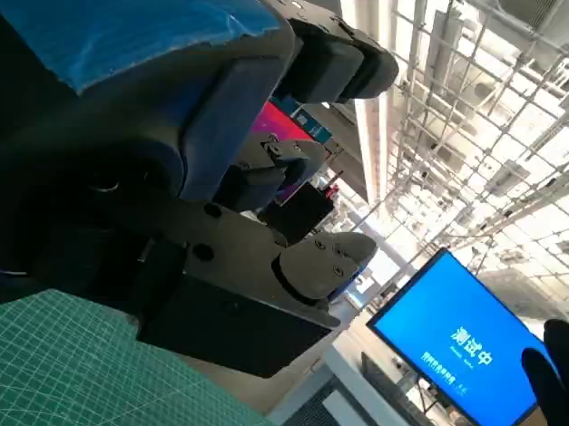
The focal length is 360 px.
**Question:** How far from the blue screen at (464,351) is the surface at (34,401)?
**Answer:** 43.0 inches

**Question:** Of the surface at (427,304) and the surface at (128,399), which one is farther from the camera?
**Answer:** the surface at (427,304)

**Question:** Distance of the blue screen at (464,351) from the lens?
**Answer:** 41.0 inches

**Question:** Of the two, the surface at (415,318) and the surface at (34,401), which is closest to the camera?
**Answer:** the surface at (34,401)

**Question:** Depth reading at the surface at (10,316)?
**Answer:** 11.9 inches

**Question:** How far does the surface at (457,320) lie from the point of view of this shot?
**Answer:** 41.5 inches

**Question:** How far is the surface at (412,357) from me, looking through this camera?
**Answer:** 41.0 inches

